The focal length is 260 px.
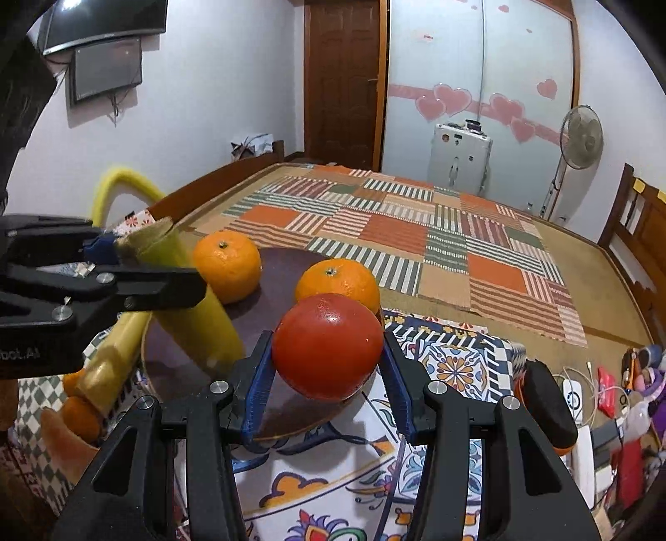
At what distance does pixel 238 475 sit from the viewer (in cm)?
11.8

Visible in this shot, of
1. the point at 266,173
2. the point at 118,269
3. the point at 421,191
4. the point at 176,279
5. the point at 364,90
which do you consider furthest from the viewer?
the point at 364,90

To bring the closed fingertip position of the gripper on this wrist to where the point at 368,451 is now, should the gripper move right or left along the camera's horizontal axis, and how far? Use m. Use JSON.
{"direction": "right", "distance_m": 0.027}

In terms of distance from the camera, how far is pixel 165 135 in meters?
1.130

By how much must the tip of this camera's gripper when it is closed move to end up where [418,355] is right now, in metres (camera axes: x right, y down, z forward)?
(0.076, 0.029, 0.067)

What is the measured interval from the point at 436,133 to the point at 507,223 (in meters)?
0.833

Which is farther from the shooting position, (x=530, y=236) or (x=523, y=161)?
(x=523, y=161)

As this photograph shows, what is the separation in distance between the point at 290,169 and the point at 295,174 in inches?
3.85

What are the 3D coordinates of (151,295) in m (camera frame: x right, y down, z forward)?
(-0.068, 0.008, 0.084)

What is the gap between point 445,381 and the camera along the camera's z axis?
175 mm

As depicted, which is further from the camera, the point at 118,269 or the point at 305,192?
the point at 305,192

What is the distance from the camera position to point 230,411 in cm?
6.9

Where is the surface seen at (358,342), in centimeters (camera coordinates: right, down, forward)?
(1.2, 2.5, 9.6)

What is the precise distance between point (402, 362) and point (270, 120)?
2.539m

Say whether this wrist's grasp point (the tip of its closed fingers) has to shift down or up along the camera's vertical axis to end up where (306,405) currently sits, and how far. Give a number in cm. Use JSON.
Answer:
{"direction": "down", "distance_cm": 4.4}

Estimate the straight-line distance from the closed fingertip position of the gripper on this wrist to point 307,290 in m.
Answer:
0.060

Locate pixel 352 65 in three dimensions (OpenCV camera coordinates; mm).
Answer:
(267, -2063, 1884)

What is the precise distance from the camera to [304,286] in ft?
0.611

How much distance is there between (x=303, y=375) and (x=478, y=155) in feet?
5.432

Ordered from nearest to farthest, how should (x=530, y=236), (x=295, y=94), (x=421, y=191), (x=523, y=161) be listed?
1. (x=530, y=236)
2. (x=421, y=191)
3. (x=523, y=161)
4. (x=295, y=94)

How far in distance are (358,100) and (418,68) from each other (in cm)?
88.5

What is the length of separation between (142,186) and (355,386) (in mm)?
1508

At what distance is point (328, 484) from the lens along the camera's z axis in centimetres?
11.9

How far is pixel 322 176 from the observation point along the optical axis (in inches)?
43.31

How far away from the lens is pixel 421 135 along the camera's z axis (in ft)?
5.390

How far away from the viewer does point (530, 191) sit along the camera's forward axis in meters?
1.457

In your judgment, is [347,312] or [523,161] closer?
[347,312]
